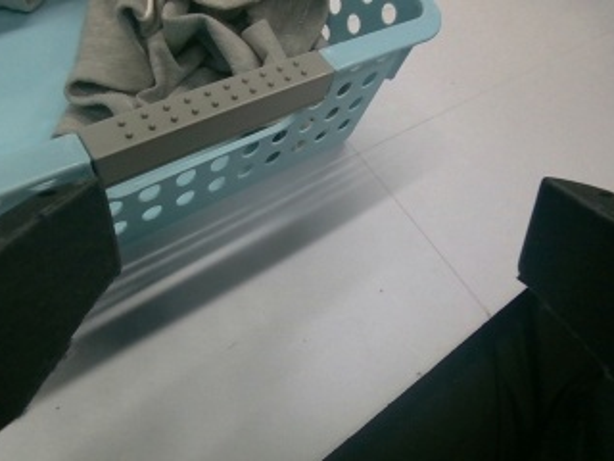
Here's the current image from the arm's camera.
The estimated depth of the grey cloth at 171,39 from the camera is 18.8 cm.
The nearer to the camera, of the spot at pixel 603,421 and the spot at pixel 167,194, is the spot at pixel 167,194.
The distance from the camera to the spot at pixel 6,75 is 19.7 cm.
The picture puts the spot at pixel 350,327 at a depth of 18.3 cm.
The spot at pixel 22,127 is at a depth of 18.7 cm.
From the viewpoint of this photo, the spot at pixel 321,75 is 13.1 cm away.
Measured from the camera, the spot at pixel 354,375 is 17.4 cm away.
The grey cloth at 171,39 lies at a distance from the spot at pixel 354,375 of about 17.0 cm.
